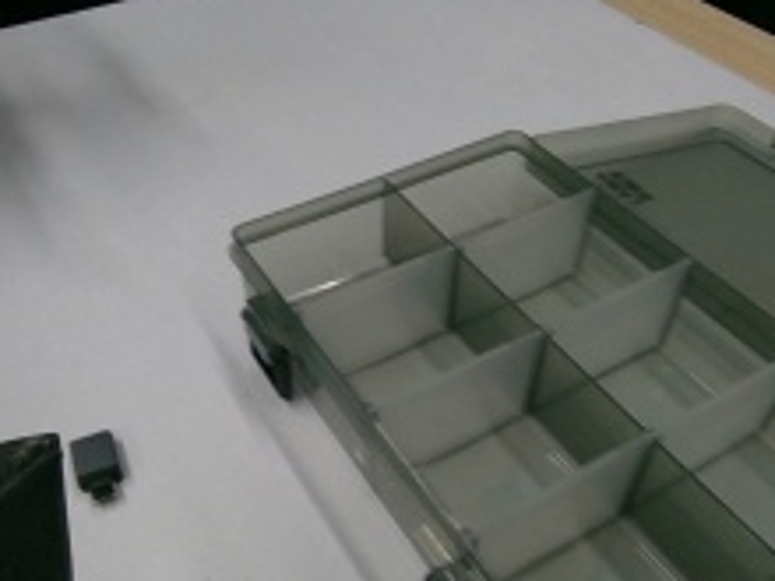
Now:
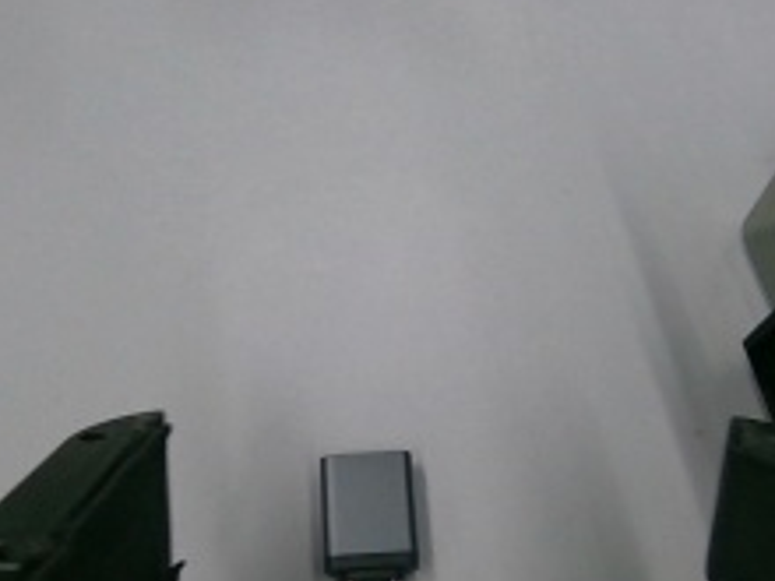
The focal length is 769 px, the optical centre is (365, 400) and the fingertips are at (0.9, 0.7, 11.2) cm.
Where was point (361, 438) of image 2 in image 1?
[88, 431]
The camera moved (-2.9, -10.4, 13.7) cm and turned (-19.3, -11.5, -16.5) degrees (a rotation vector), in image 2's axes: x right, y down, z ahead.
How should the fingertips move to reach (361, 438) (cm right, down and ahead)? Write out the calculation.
Same point in image 1: (88, 431)
Lens distortion: small
Without the rotation = (88, 431) rotated by (19.3, 11.5, 16.5) degrees = (281, 112)
Parallax in y = 112 - 438 = -326 px
Pixels from centre = 112 - 400 = -288 px
Depth = (focal length * move down - pixels from centre * move ahead) / parallax = (769 * (-10.4) - (-288) * 13.7) / (-326) = (-7997.6 - (-3945.6)) / (-326) = -4052 / (-326) = 12.4 cm
Right of the camera = (x - centre x) * depth / focal length = (361 - 365) * 12.4 / 769 = -0.1 cm
Down from the camera = (y - centre y) * depth / focal length = (438 - 400) * 12.4 / 769 = 0.6 cm
Offset = (right, down, depth) - fingertips = (-0.1, 0.6, 12.4) - (0.9, 0.7, 11.2) = (-1.0, -0.1, 1.2) cm
Between the fingers? maybe
